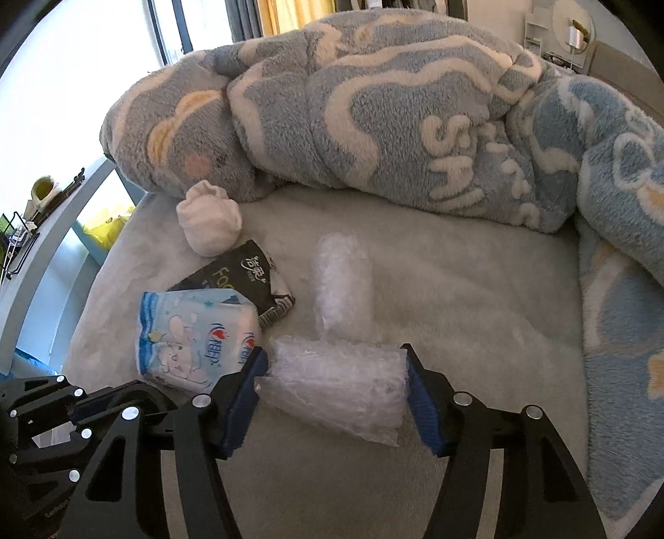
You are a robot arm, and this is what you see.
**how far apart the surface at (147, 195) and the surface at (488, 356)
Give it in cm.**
39.2

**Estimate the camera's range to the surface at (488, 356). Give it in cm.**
12.5

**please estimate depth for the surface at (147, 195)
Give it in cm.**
26.9

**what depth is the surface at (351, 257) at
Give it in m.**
0.143

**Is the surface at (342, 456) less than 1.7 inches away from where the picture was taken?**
no

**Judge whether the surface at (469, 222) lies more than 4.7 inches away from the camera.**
yes

